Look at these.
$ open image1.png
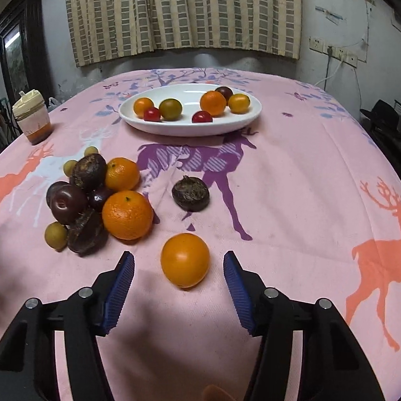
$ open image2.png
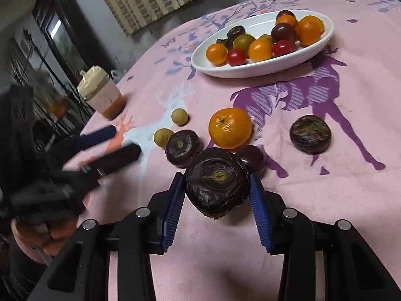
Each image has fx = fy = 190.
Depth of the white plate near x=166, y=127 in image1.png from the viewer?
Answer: 0.234 m.
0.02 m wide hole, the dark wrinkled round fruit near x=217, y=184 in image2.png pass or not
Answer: No.
